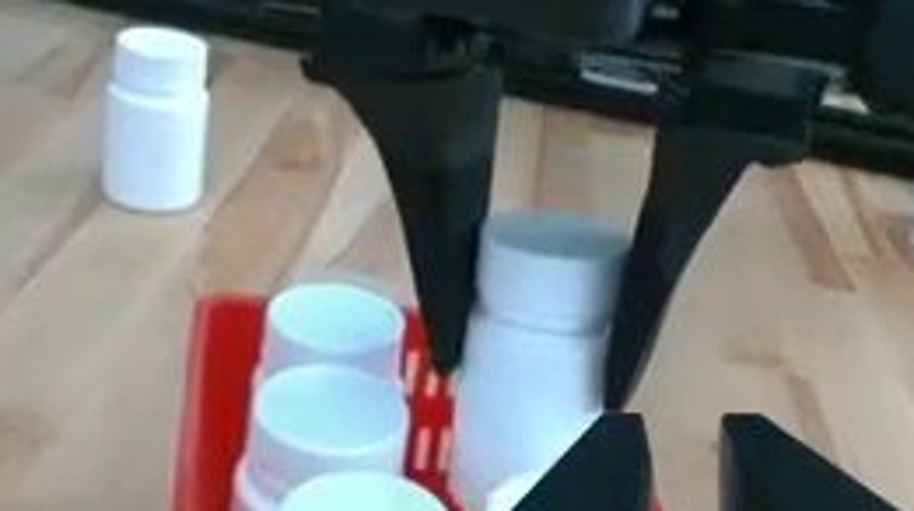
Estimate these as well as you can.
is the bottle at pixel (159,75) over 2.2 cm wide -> yes
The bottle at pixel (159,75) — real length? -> That's around 7.8 cm.
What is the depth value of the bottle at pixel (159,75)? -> Depth: 47.1 cm.
